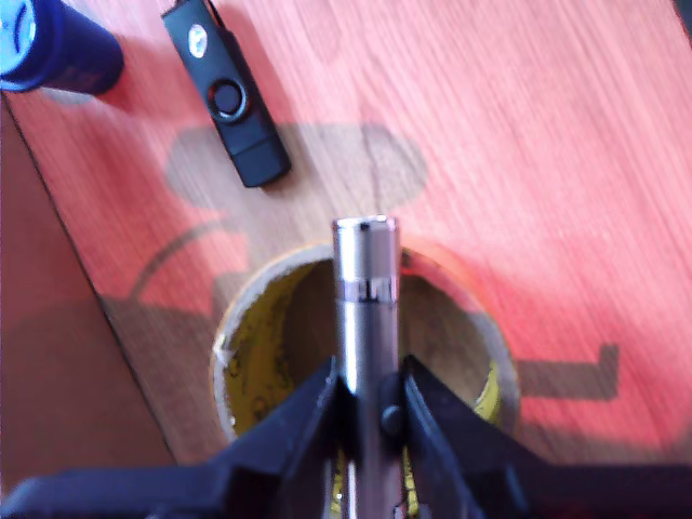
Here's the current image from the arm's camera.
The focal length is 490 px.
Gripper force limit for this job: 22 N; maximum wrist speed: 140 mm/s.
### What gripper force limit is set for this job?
The gripper force limit is set to 22 N.

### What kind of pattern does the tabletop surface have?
The tabletop has a streaky wood-grain pattern.

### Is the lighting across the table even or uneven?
Uneven

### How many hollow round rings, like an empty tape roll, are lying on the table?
Just one

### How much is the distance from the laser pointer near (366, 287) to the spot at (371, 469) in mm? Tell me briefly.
Going straight from the laser pointer near (366, 287) to the spot at (371, 469) covers 43 mm.

